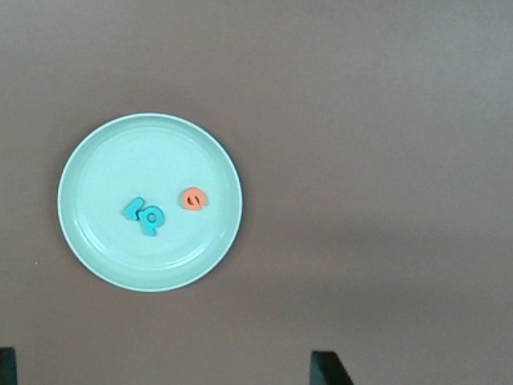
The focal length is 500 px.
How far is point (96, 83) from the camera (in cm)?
53.7
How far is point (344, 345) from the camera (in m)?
0.605
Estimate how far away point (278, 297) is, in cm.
59.1
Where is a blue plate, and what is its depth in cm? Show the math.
Pixel: (153, 243)
Endpoints: (58, 202), (242, 202)
Size in pixels = 242 - 58 = 184 px
True size ≈ 19.7 cm
Depth = focal length · true size / size in pixels = 500 · 19.7 / 184 = 53.5 cm
